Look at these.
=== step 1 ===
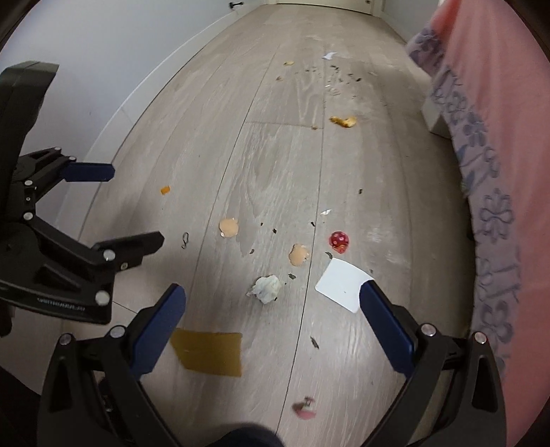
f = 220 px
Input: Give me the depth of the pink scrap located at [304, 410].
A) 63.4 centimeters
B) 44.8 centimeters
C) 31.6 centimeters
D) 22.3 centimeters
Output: D) 22.3 centimeters
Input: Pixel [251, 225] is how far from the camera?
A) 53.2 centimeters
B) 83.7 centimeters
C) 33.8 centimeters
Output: C) 33.8 centimeters
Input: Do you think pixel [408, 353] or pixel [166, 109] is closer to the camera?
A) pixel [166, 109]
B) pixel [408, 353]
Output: B) pixel [408, 353]
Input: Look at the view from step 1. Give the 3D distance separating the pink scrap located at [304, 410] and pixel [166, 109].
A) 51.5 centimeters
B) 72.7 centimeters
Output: B) 72.7 centimeters
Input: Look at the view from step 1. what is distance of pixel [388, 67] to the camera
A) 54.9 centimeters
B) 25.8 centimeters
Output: A) 54.9 centimeters
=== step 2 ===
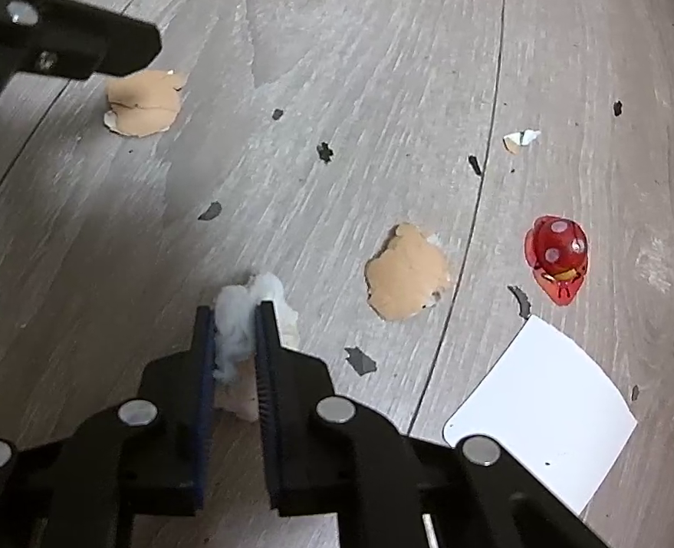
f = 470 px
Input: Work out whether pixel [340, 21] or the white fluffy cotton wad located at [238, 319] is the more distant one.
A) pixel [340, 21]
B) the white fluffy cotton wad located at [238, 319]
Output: A) pixel [340, 21]
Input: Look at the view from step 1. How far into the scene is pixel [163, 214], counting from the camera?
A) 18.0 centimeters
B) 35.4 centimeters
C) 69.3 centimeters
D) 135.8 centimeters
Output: B) 35.4 centimeters
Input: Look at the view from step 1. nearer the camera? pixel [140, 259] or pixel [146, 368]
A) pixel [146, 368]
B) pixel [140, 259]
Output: A) pixel [146, 368]
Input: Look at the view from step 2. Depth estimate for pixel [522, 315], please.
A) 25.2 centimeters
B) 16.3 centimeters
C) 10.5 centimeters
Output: B) 16.3 centimeters
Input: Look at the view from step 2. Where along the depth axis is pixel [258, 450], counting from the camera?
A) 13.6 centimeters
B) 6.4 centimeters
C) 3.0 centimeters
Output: A) 13.6 centimeters
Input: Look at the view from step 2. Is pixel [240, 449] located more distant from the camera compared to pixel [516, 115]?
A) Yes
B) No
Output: B) No
